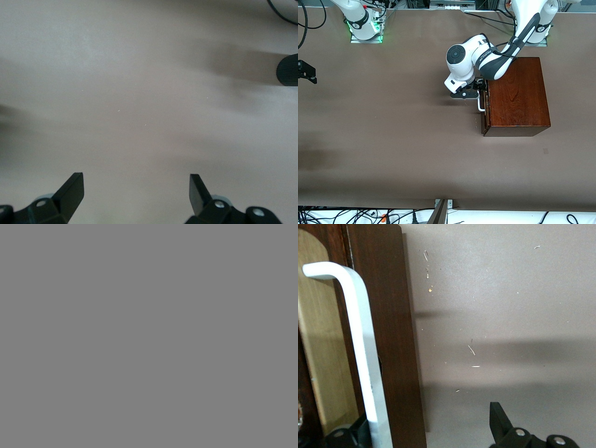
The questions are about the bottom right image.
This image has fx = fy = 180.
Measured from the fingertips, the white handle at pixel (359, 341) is 9 centimetres away.
